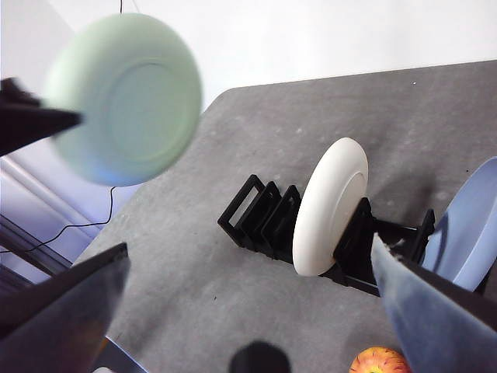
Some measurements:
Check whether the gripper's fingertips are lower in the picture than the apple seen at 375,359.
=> No.
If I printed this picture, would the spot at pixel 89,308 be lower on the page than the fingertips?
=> Yes.
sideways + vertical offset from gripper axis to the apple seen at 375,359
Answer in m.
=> To center the apple seen at 375,359 on the tool axis, the gripper moves 0.132 m right and 0.243 m down.
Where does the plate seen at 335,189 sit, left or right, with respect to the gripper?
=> Right, judging by the image.
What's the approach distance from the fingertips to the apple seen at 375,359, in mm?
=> It's 173 mm.
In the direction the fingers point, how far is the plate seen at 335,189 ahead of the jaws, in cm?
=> The plate seen at 335,189: 26.3 cm.
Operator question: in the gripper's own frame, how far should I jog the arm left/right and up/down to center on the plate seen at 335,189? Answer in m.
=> To line the gripper up with the plate seen at 335,189 in its own frame, it should move 0.095 m right and 0.080 m down.
